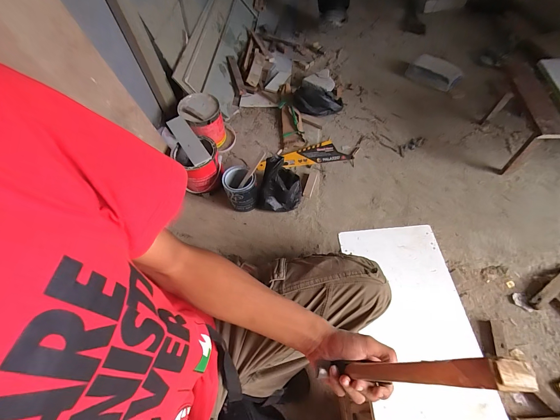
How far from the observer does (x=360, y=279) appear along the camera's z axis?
0.461m

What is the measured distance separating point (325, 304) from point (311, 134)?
81.9cm

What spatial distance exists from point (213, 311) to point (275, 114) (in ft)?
3.248

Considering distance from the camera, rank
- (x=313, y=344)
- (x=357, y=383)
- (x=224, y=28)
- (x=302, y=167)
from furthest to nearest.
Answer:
1. (x=224, y=28)
2. (x=302, y=167)
3. (x=313, y=344)
4. (x=357, y=383)

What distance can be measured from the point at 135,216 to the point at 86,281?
9.2cm

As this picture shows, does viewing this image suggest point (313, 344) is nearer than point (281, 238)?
Yes

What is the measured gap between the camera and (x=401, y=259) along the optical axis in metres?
0.625

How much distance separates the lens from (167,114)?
108.4cm

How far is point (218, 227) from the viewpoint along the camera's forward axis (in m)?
0.940

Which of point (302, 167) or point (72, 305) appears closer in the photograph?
point (72, 305)

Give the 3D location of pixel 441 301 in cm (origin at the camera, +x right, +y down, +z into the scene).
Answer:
(33.5, 19.0, 57.8)

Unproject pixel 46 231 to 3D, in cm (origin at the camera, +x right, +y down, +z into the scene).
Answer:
(-14.9, 1.4, 17.8)

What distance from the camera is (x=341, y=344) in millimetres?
389

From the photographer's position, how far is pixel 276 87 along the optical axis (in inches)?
49.81

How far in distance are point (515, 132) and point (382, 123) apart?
0.500m

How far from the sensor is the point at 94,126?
0.232 meters

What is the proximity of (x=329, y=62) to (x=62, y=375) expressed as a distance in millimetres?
1563

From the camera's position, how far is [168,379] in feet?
0.922

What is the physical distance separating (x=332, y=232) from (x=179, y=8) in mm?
1066

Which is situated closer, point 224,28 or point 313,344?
point 313,344

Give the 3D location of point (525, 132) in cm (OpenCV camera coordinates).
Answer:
(95.6, -30.1, 108.4)

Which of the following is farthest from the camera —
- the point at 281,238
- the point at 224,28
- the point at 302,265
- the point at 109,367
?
the point at 224,28

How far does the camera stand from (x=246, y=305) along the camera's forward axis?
405mm
